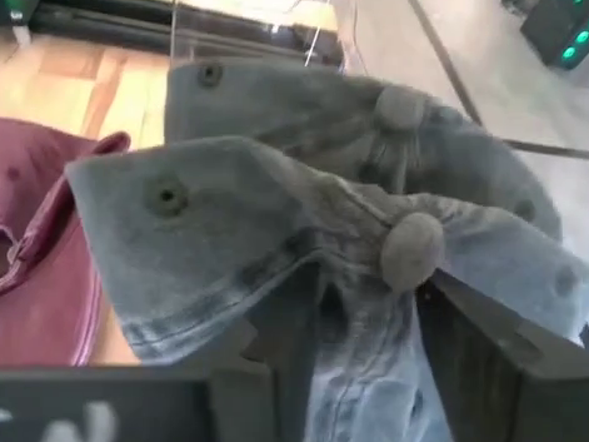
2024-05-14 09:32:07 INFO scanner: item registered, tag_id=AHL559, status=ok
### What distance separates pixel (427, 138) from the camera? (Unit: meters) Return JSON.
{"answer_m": 0.126}

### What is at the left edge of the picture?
A maroon fabric item, likely a cap

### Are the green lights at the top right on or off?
On

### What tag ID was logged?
AHL559

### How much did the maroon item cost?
Can't tell from the photo

